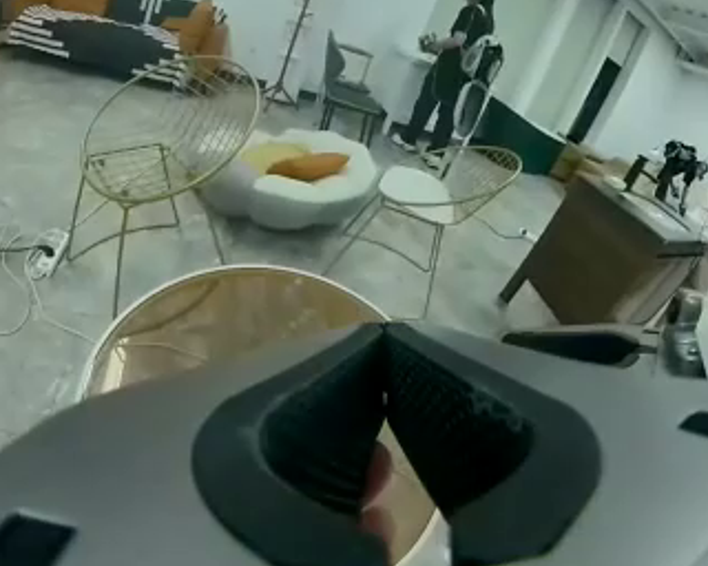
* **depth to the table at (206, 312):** 2.3 ft.
